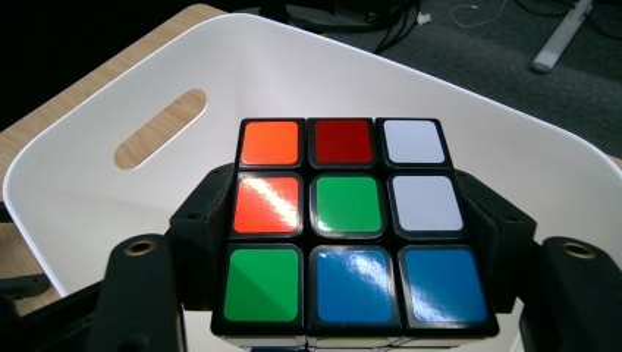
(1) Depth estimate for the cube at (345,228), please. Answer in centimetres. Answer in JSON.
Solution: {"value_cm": 7.9}
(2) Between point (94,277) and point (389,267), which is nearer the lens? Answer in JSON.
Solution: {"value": "point (389,267)"}
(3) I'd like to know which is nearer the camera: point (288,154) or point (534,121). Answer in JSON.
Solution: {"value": "point (288,154)"}
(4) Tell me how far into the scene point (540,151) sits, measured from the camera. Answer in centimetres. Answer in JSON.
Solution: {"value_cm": 15.0}
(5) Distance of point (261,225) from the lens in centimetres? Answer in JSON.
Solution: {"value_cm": 8.0}
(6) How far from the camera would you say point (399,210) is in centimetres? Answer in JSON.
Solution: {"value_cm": 8.1}
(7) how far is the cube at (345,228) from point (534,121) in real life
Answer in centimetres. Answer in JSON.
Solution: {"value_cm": 11.9}
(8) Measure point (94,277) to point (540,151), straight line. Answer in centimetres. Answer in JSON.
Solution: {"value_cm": 22.6}
